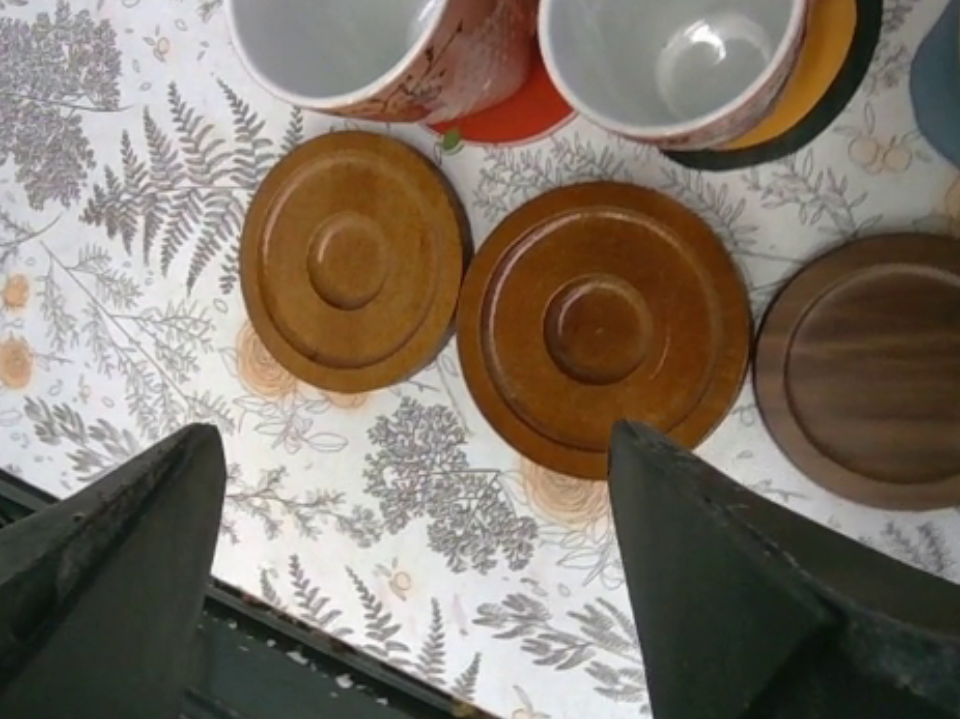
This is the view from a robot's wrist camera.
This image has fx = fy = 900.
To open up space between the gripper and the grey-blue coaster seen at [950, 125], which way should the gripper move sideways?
left
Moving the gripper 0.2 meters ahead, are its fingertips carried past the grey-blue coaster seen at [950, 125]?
yes
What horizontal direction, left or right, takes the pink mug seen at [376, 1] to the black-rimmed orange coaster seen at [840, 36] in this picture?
right
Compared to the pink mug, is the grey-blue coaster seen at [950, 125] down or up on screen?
down
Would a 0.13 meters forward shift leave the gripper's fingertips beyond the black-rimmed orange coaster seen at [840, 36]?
no
